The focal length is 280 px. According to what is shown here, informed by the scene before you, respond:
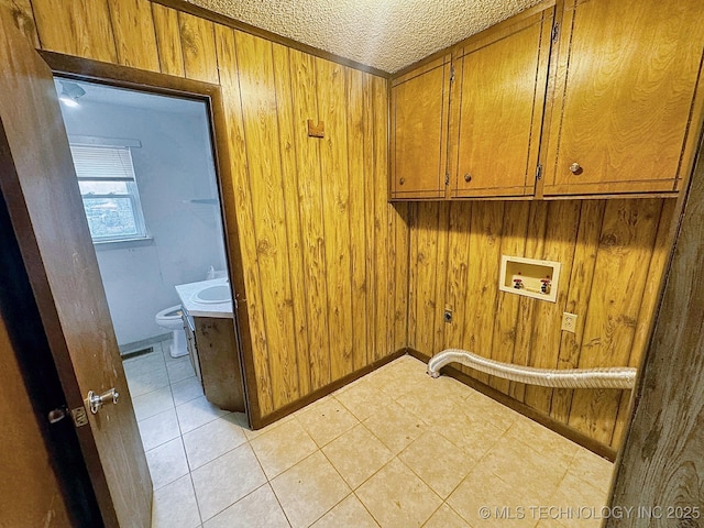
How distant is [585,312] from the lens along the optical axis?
1.59m

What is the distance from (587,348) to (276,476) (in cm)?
189

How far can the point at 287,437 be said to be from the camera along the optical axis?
1831 mm

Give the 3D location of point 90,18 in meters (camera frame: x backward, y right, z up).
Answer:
(-1.12, -1.04, 0.98)

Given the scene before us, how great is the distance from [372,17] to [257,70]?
0.66 meters

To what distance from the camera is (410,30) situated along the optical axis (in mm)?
1534

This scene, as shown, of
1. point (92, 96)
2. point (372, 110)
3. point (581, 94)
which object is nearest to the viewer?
point (581, 94)

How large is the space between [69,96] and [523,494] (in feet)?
13.2

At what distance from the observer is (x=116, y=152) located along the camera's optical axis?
2.74 metres

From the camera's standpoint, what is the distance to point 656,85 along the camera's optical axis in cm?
108

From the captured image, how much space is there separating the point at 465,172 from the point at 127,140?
3.12m

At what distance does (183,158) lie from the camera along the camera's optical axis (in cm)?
304

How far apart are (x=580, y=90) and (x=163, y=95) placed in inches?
75.1

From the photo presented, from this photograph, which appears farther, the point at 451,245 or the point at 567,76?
the point at 451,245

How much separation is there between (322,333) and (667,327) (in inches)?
72.4

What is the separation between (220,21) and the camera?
1394 millimetres

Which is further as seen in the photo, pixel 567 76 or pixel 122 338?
pixel 122 338

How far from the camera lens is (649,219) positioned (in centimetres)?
133

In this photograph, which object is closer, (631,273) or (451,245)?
(631,273)

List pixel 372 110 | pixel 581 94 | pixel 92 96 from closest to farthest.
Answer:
1. pixel 581 94
2. pixel 372 110
3. pixel 92 96

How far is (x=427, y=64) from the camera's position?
183 cm

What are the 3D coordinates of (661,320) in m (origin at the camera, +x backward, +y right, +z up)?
(-0.49, 0.54, -0.10)

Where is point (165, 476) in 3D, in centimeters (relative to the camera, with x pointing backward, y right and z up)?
(-157, -104, -118)
